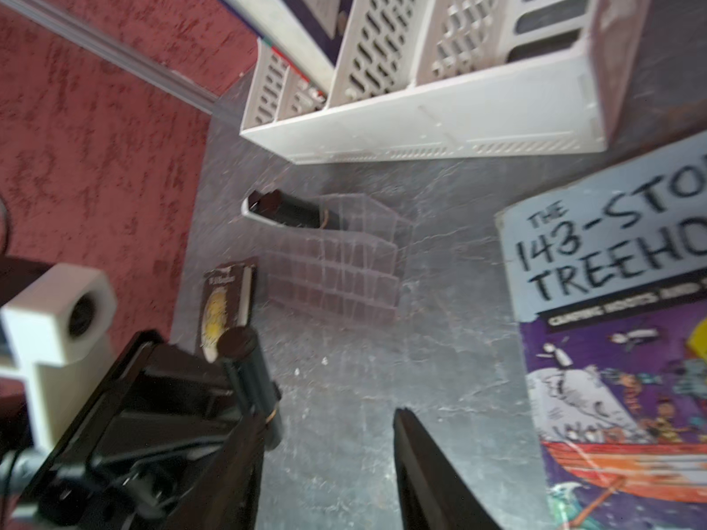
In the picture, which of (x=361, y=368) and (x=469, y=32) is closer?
(x=469, y=32)

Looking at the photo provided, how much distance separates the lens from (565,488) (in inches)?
6.38

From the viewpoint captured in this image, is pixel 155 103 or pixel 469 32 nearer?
pixel 469 32

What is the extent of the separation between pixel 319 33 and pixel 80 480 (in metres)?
0.291

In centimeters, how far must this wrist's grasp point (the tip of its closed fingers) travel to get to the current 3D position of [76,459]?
12.6

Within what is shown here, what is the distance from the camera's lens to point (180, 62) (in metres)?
0.632

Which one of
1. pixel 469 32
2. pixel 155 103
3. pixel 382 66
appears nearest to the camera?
pixel 469 32

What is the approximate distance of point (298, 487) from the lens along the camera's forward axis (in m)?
0.309

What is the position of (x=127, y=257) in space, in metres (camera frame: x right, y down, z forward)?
(-0.512, -0.017, 0.620)

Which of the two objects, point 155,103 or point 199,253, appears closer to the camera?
point 199,253

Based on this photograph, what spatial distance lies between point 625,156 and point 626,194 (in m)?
0.042

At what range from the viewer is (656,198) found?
152 mm

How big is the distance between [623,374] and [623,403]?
12 mm

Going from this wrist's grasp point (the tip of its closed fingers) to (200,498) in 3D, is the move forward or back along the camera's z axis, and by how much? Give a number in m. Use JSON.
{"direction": "back", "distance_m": 0.037}

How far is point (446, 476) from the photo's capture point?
0.071m

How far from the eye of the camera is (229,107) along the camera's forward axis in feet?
2.033

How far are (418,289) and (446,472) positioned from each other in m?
0.189

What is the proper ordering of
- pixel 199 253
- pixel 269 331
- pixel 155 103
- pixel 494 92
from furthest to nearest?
pixel 155 103, pixel 199 253, pixel 269 331, pixel 494 92

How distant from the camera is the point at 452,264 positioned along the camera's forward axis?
0.790ft

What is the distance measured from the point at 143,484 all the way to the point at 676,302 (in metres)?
0.259

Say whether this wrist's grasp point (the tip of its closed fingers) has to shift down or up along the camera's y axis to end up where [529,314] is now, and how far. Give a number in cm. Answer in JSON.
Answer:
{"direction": "up", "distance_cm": 2.2}

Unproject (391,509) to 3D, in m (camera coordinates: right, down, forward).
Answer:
(0.028, 0.178, 0.240)

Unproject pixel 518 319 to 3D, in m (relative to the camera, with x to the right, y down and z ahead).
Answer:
(0.097, 0.030, 0.188)

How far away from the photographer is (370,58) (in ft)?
0.850

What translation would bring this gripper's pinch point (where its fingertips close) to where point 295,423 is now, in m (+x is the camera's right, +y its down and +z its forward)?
(-0.056, 0.114, 0.230)

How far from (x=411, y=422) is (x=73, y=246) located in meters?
0.752

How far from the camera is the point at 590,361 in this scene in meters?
0.163
